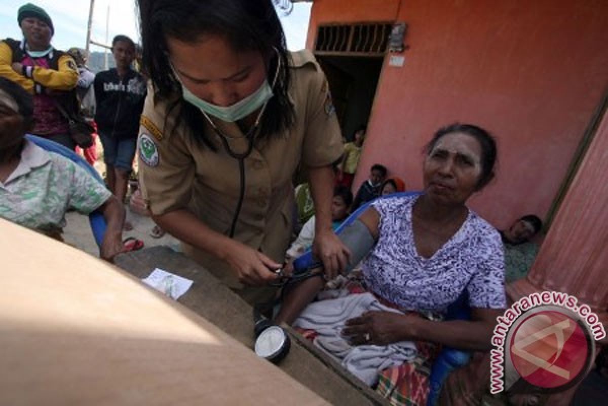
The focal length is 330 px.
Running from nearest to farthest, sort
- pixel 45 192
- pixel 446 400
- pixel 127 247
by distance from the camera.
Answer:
1. pixel 446 400
2. pixel 45 192
3. pixel 127 247

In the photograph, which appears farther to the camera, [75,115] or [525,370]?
[75,115]

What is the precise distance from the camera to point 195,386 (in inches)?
9.3

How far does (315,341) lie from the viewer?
1.24m

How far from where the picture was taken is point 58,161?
5.10 feet

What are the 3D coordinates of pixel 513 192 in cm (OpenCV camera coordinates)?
(201, -10, 318)

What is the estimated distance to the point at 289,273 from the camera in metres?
1.26

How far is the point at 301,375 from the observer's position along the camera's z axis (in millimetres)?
819

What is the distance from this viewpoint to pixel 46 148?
5.42ft

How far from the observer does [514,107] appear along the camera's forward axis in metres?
3.16

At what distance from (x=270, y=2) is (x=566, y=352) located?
1.23 m

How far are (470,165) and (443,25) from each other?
10.00ft

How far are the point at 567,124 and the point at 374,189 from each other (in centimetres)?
205

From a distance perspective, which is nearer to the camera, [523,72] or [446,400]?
[446,400]

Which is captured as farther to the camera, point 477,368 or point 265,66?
point 477,368

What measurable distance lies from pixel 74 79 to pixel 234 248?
2.77 metres

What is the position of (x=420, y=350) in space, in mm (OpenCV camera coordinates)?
(456, 577, 1291)

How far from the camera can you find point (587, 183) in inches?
62.1

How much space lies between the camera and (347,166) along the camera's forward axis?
520 centimetres

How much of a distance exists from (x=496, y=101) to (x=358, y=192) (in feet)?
6.29

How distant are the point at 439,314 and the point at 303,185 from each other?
8.00ft

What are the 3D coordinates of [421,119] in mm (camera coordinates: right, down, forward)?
(1409, -1003, 3955)

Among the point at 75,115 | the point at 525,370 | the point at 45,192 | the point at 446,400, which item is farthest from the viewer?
the point at 75,115
